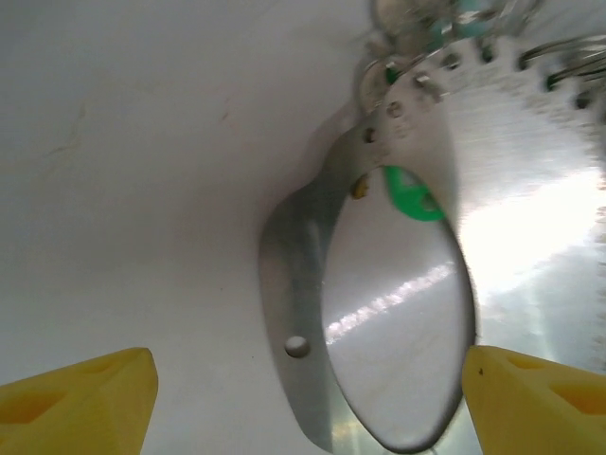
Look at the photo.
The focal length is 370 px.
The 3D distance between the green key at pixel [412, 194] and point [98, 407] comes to 9.7 cm.
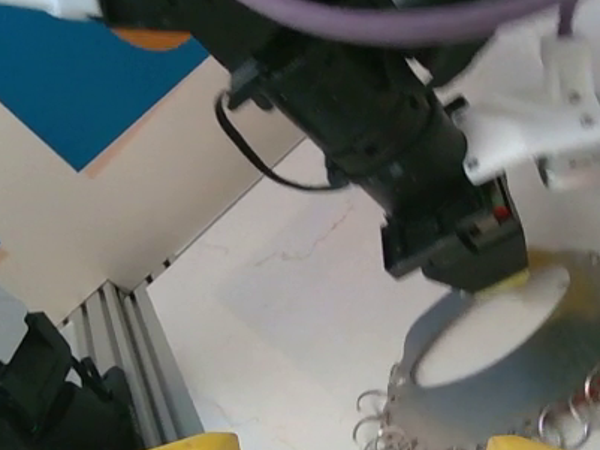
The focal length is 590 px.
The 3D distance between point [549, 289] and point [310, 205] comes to 30.3 cm.
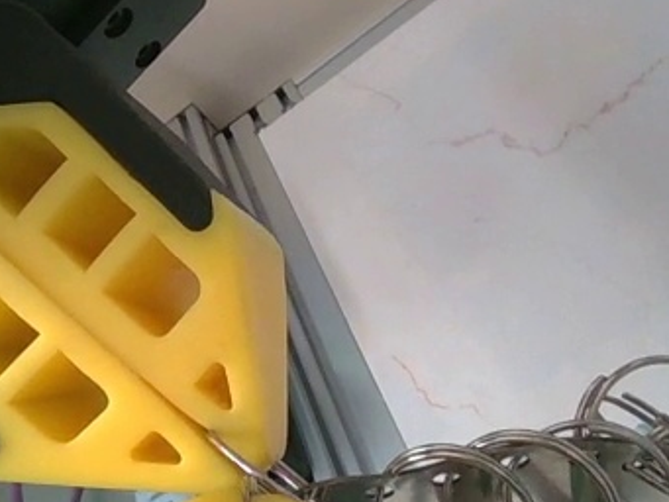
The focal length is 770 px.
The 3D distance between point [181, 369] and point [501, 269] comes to 35.7 cm.
